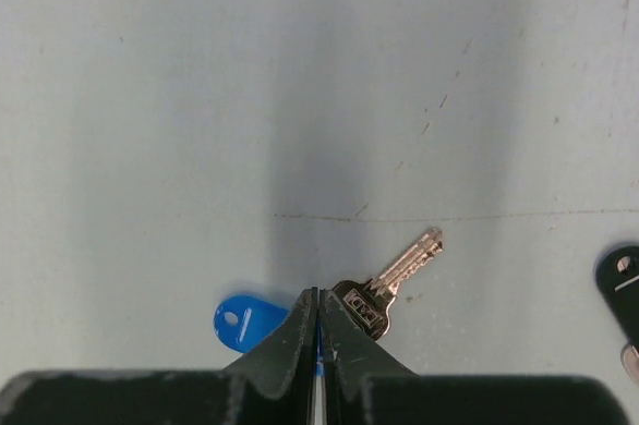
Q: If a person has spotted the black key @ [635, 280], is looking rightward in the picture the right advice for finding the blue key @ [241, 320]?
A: no
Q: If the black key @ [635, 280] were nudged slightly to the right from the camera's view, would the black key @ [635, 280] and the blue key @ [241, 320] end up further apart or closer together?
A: further apart
